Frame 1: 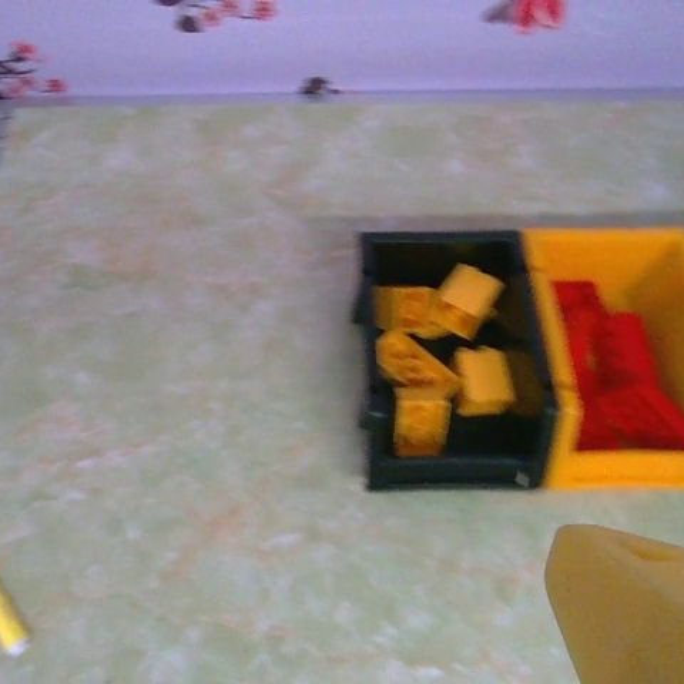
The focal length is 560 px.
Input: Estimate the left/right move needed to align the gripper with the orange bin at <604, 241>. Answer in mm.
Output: right 242
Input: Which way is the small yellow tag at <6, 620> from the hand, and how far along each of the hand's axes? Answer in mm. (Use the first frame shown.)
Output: left 179, then down 278, then forward 166
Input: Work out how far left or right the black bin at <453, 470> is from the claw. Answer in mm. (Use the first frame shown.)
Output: right 124
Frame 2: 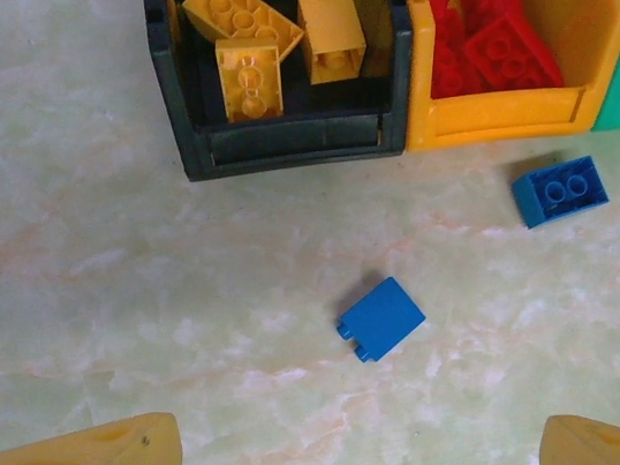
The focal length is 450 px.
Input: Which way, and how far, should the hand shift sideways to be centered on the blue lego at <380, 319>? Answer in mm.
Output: right 11
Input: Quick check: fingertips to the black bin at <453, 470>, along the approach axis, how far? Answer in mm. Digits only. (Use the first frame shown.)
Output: 219
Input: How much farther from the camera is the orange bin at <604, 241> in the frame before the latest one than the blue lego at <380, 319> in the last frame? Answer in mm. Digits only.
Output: 152
